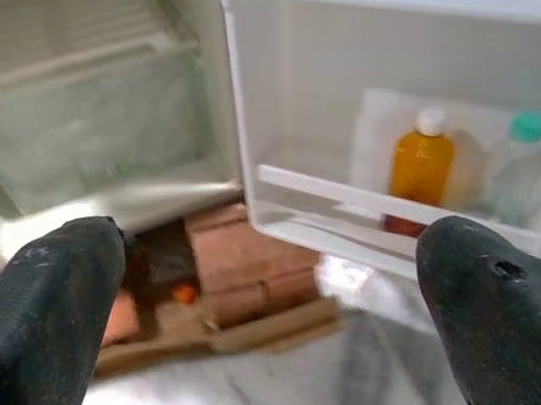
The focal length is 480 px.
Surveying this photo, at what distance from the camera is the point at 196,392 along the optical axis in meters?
0.82

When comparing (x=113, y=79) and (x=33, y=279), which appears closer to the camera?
(x=33, y=279)

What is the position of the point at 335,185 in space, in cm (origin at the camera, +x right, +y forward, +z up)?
(7.7, 57.0, 2.0)

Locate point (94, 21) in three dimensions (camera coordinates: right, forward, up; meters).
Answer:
(-0.271, 0.714, 0.279)

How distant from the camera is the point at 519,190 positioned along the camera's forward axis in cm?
51.2

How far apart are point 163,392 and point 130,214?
32.7 centimetres

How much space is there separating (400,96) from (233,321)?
0.52 m

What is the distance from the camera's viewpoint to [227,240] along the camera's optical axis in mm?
808

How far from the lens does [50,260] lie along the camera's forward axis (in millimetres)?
70

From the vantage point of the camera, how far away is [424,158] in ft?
1.76

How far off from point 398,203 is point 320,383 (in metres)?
0.44

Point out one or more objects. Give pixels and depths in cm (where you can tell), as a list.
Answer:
- orange bottle (422,164): 54.2 cm
- lowest door shelf (377,213)
- clear bottle (519,172)

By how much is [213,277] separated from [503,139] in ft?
1.55

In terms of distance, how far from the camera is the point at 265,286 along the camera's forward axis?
82.8 centimetres

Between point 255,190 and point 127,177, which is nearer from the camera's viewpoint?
point 255,190

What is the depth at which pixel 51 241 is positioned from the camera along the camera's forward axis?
0.249 ft

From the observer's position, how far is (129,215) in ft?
2.56

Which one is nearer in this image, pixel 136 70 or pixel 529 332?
pixel 529 332
